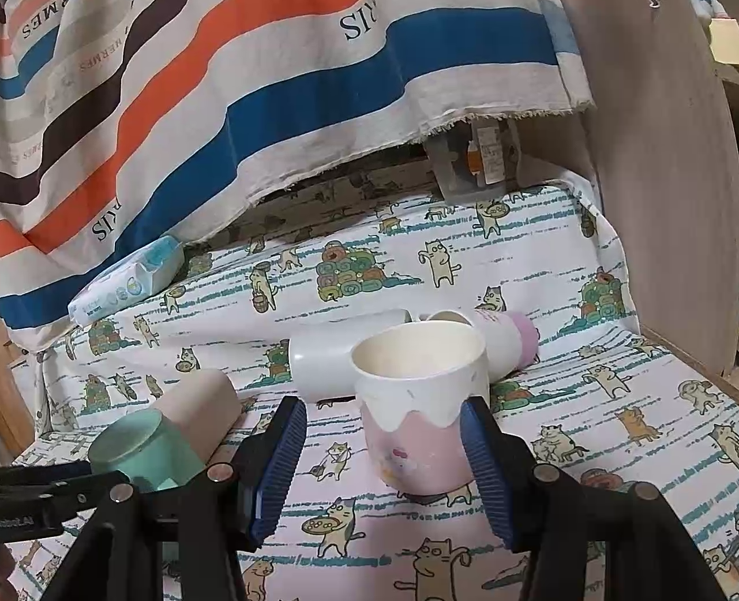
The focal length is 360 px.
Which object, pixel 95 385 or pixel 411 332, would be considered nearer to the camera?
pixel 411 332

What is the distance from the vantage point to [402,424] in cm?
17.5

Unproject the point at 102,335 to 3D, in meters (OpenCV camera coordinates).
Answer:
(-0.399, 0.047, 0.417)

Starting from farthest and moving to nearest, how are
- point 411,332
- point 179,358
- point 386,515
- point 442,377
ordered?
point 179,358 → point 411,332 → point 386,515 → point 442,377

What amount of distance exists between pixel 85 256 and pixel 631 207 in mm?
785

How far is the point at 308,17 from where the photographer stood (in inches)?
11.53

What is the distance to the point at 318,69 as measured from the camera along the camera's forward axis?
31.3 centimetres

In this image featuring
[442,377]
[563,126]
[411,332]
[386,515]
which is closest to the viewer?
[442,377]

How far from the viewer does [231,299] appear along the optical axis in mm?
389

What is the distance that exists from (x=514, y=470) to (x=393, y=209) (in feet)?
1.27

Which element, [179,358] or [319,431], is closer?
[319,431]

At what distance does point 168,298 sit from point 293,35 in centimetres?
34.2

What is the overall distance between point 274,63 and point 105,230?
0.42m

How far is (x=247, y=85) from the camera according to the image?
0.974 feet

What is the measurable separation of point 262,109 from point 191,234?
23.2 cm

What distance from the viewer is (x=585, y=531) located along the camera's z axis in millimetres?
50

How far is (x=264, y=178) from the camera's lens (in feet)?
1.07

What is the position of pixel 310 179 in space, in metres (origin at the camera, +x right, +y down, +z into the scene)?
(-0.088, -0.177, 0.496)

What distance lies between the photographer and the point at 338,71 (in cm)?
32.4

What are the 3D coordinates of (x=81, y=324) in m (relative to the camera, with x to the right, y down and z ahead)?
(-0.458, 0.033, 0.422)

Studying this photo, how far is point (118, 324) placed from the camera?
1.363ft

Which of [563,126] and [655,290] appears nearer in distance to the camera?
[655,290]

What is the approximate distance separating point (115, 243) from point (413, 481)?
1.903 ft
